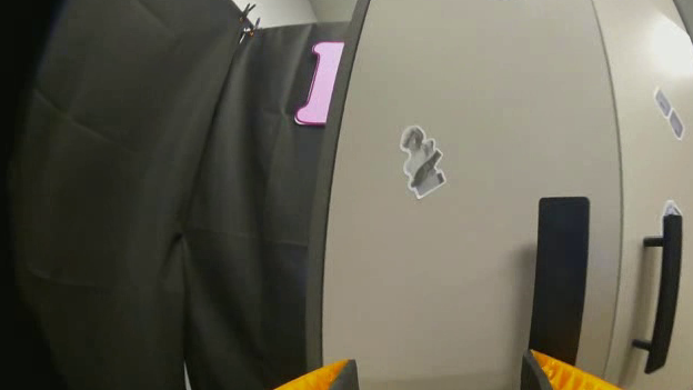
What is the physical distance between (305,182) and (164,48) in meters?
0.762

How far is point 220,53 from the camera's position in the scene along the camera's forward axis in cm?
126.5

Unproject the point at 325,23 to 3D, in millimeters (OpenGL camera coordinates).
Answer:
(-119, 739, -1225)

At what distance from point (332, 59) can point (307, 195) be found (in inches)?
21.38

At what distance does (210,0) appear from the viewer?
1.171 m

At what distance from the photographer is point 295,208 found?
40.83 inches

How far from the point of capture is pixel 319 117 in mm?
1100

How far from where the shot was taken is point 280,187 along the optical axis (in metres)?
1.070

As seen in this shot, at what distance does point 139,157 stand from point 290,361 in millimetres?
830

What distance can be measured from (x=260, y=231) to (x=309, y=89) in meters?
0.543

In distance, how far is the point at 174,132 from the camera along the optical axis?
3.618ft

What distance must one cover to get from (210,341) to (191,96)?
93.6 centimetres

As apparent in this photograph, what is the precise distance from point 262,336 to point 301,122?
0.754 metres

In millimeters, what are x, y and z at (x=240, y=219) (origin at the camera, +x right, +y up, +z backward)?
(-338, -85, -1078)

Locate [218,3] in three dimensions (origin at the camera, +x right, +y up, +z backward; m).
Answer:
(-0.600, 0.873, -1.210)

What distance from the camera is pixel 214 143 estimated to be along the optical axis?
1184 mm

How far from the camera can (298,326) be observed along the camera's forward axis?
3.136ft

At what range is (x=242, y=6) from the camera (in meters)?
1.460
